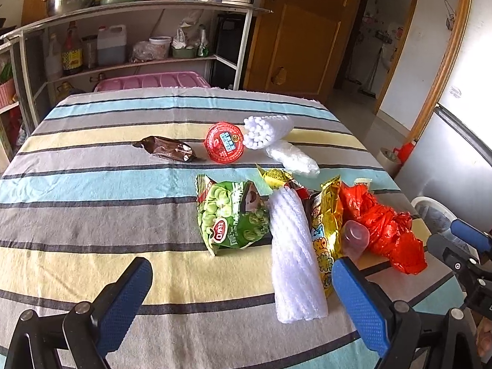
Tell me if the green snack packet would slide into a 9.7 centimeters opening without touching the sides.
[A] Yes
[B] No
A
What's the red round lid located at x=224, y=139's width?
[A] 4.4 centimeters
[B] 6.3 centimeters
A
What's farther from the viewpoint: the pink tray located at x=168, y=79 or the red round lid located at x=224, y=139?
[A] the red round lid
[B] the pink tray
B
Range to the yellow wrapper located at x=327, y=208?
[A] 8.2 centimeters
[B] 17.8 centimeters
B
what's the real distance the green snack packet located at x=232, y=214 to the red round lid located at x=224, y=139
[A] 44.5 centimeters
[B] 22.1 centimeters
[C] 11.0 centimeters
C
